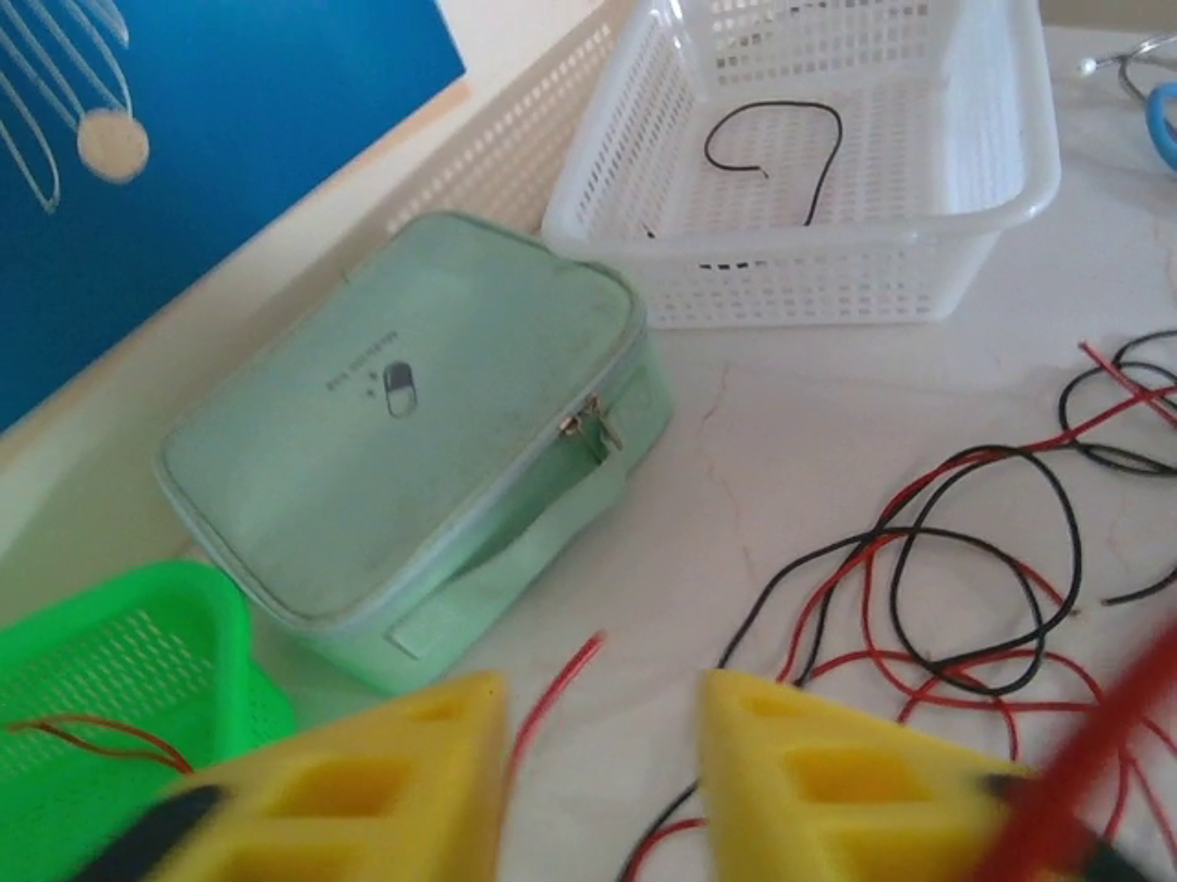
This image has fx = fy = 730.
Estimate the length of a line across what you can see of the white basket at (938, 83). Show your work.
True span: about 26.7 cm
Opposite edges: (567, 163), (1058, 163)
Apparent span = 1058 - 567 = 491 px
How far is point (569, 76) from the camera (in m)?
0.597
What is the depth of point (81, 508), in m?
0.472
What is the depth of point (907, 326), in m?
0.432
